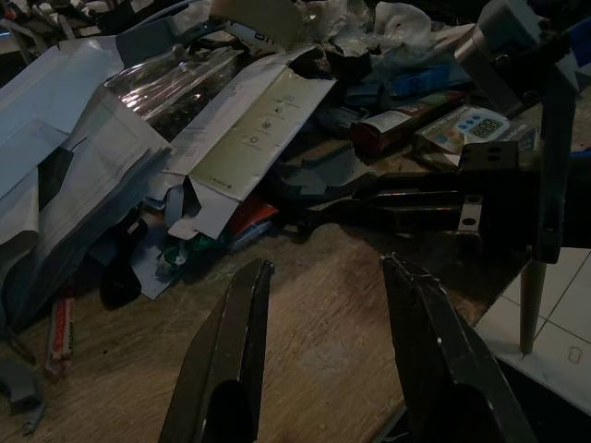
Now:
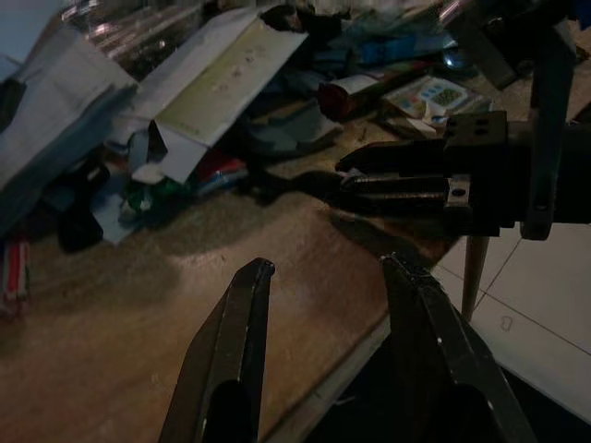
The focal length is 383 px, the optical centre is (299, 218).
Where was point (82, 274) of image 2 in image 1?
[121, 331]
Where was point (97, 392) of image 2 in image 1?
out of view
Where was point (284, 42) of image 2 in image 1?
[313, 90]
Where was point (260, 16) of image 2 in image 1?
[289, 64]
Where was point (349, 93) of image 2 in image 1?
[381, 131]
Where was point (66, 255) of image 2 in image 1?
[106, 311]
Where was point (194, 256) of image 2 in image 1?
hidden
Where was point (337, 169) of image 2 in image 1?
moved
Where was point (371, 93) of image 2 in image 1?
[405, 129]
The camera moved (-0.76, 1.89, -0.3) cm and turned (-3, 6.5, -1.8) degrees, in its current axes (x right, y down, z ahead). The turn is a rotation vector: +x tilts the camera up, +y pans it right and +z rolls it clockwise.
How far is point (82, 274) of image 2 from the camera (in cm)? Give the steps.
Same point in image 1: (121, 331)
Lens distortion: small
Without the rotation = (121, 331) rotated by (3, -6.5, 1.8) degrees = (65, 309)
Parallax in y = 309 − 274 = 35 px
Pixels from centre = 309 − 218 = 91 px
Depth = (focal length × move down − pixels from centre × move ahead) ÷ parallax = (383 × 1.89 − 91 × (-0.3)) ÷ 35 = (723.87 − (-27.3)) ÷ 35 = 751.17 ÷ 35 = 21.5 cm
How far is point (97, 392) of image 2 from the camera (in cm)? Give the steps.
Same point in image 1: out of view, so can't triangulate
Depth by eye ≈ 16.1 cm
